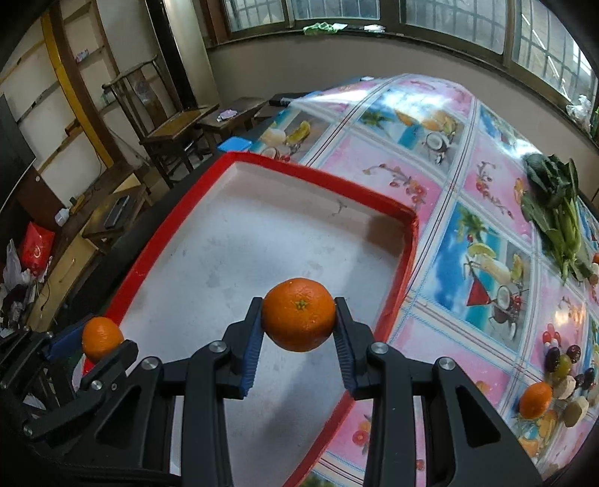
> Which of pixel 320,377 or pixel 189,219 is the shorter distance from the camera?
pixel 320,377
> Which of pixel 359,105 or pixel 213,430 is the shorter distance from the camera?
pixel 213,430
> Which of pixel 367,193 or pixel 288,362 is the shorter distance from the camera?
pixel 288,362
